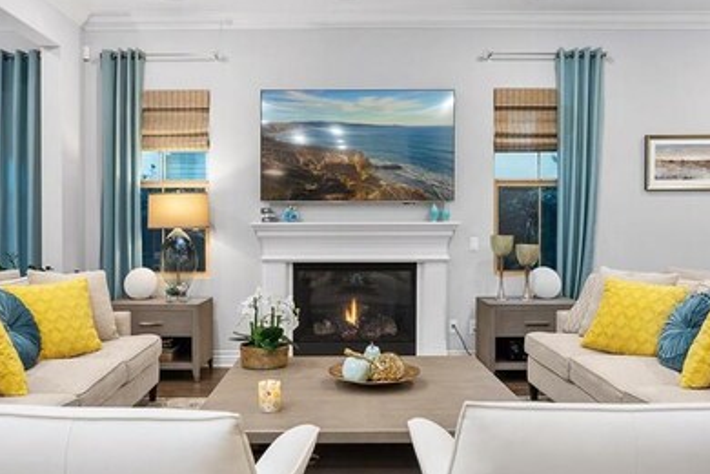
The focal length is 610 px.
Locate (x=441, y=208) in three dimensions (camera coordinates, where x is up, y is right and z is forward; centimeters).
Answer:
(23, 70, 496)

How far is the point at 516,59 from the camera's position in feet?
16.4

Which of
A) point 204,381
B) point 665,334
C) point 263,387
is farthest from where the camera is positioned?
point 204,381

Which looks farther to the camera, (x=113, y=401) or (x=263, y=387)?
(x=113, y=401)

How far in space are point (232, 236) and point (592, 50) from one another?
130 inches

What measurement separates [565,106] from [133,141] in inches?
137

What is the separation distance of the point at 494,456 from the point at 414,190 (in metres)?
3.92

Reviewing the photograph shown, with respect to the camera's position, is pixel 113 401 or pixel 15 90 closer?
pixel 113 401

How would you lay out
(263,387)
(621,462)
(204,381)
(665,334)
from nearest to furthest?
1. (621,462)
2. (263,387)
3. (665,334)
4. (204,381)

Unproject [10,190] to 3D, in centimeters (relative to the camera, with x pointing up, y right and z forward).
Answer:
(37, -275, 492)

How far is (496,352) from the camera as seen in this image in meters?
4.69

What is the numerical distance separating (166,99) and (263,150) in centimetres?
90

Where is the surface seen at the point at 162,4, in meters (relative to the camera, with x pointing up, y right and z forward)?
(1.80, -1.48, 4.74)

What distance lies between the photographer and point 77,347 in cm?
325

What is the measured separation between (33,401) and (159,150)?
2955 mm

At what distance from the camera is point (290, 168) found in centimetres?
492

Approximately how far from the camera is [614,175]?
501 centimetres

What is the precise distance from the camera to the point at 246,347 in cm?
312

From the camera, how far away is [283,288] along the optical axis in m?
4.88

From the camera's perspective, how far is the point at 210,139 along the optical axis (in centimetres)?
502

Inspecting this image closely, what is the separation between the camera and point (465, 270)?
502 centimetres

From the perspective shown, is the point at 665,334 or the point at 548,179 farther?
the point at 548,179

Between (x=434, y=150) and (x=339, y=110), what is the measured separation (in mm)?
827
